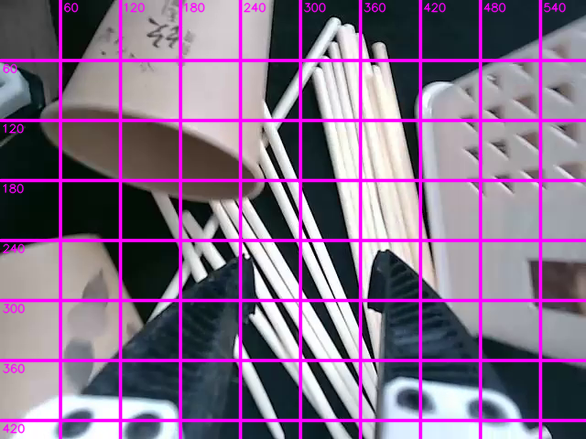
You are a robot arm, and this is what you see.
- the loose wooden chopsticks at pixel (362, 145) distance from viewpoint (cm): 22.0
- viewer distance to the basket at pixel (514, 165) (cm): 18.6
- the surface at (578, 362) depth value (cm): 16.6
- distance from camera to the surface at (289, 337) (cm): 20.7
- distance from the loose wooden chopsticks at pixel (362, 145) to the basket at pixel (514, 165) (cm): 7.2
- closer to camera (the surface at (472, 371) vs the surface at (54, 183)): surface at (472, 371)
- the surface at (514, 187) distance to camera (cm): 18.7
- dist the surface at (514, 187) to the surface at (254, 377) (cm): 14.9
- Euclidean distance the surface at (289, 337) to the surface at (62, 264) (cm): 11.0
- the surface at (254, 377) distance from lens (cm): 20.2
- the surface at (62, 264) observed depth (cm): 14.1
